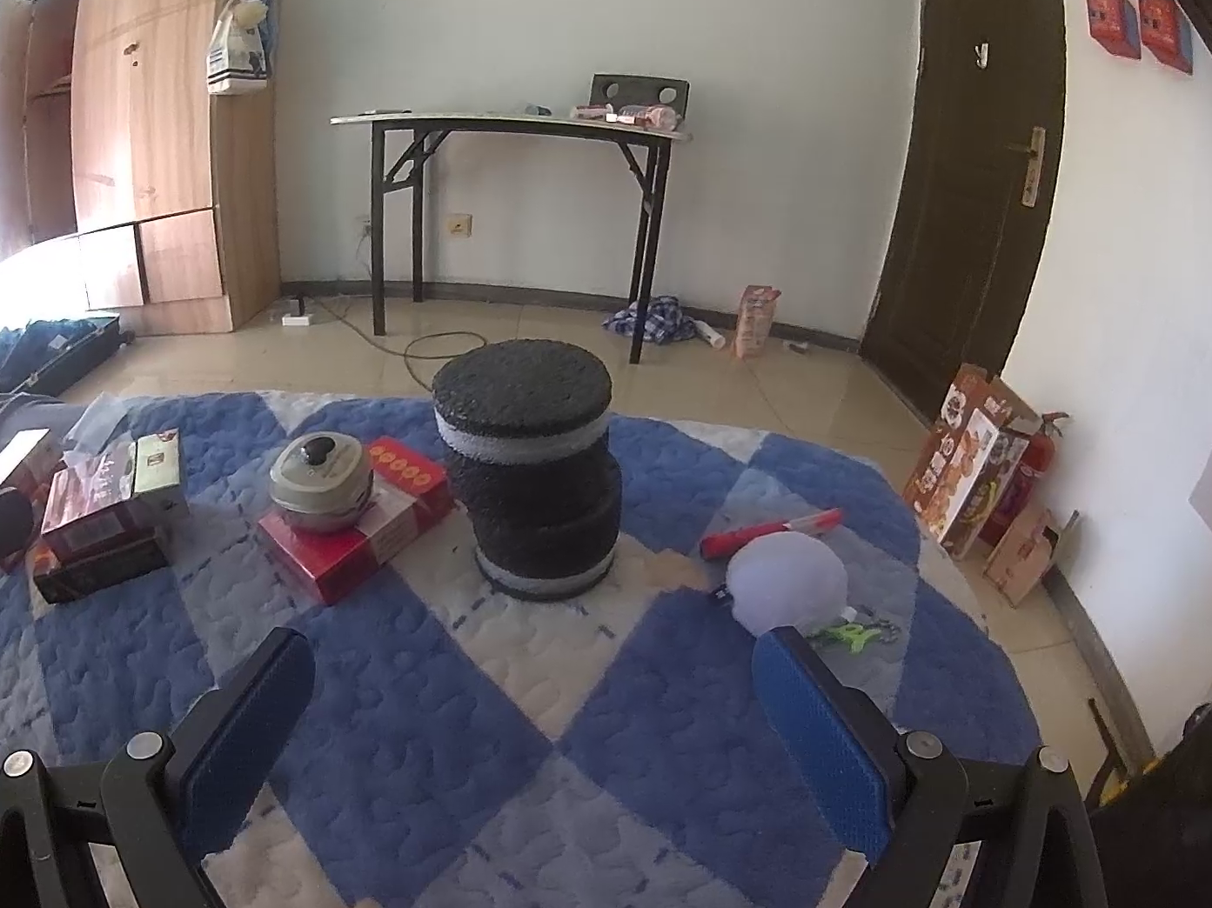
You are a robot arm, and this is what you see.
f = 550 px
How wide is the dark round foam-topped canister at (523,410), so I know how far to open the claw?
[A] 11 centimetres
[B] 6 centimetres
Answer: B
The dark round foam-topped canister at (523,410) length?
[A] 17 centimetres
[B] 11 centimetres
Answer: B
